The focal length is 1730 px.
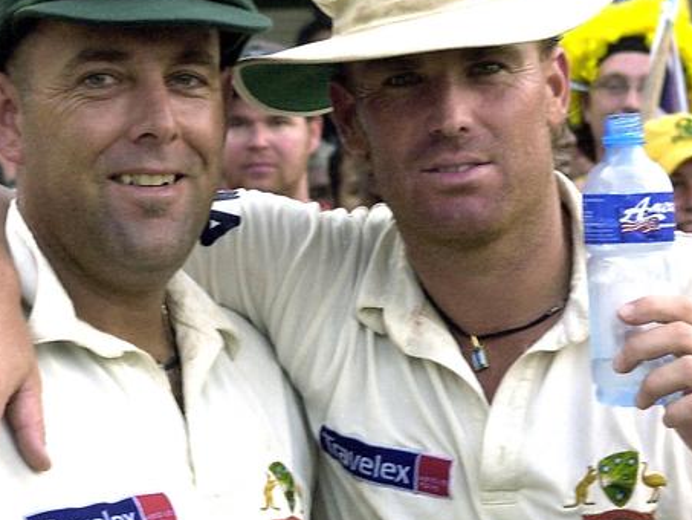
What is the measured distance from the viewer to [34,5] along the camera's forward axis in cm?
299

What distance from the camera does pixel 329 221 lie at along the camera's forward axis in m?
3.71

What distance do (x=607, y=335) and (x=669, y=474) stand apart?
363 mm

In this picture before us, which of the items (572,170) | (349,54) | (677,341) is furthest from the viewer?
(572,170)

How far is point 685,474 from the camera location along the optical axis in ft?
10.3

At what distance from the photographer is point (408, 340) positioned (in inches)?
133

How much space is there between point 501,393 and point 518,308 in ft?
0.69

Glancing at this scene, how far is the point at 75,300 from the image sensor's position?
10.5 feet

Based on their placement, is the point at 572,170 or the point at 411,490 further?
the point at 572,170

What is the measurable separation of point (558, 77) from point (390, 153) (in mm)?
422

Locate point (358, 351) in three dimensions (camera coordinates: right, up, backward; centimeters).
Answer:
(2, -18, -344)

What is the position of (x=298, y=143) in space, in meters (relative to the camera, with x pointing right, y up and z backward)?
(-0.19, 0.46, -6.79)

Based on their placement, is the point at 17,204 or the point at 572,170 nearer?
the point at 17,204

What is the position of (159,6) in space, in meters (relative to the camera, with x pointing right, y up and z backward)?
(-0.33, 0.44, -3.01)

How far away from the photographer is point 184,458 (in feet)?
10.0

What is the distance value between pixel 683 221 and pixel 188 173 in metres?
3.56

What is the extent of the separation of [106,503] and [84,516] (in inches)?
2.0

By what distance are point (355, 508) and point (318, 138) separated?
4212mm

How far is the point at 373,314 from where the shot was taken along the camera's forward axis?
11.3 ft

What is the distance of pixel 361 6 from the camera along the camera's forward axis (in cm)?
344

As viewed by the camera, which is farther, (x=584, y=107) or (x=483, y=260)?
(x=584, y=107)

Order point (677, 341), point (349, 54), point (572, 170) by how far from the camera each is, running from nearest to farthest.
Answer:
point (677, 341), point (349, 54), point (572, 170)

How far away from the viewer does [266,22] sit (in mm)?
3311
